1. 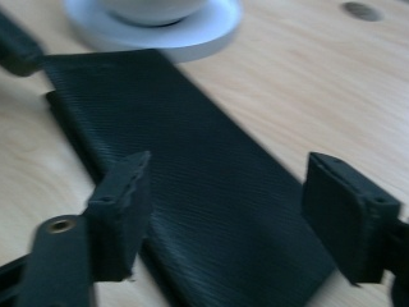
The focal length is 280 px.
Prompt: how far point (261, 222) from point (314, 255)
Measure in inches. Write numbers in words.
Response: One inch.

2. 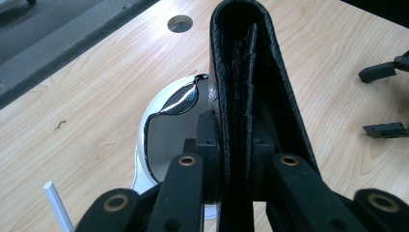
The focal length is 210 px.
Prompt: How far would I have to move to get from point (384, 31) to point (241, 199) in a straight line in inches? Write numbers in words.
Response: Eighteen inches.

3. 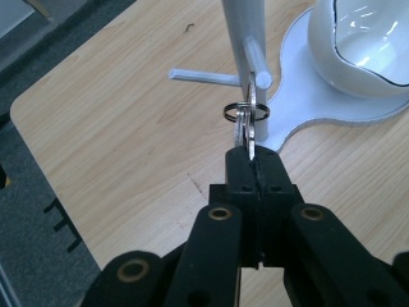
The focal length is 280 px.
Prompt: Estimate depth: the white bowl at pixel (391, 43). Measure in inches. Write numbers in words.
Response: Twelve inches.

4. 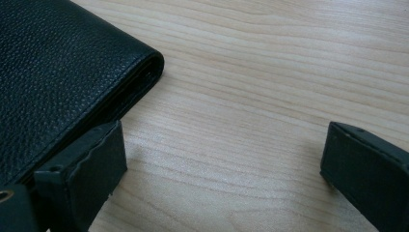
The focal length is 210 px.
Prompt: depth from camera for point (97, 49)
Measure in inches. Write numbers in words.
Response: Four inches.

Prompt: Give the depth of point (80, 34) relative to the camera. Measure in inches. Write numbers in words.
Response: Four inches.

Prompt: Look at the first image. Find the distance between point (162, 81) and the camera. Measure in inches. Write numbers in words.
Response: Eight inches.

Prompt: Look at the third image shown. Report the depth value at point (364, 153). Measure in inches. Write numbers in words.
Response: Twelve inches.

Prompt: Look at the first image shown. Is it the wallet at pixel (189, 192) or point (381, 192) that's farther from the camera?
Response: The wallet at pixel (189, 192).

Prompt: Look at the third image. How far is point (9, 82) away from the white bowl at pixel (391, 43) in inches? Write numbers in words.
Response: Fifty-six inches.

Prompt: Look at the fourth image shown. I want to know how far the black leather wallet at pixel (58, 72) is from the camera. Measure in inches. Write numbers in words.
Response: Four inches.

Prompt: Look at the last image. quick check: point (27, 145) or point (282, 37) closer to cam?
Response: Point (27, 145).

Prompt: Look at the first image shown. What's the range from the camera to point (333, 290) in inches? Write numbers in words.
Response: Five inches.

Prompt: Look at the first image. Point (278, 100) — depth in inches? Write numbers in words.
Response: Nine inches.

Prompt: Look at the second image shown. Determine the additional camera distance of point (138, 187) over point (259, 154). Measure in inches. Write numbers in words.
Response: Seven inches.

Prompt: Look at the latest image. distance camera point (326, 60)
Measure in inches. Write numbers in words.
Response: Five inches.

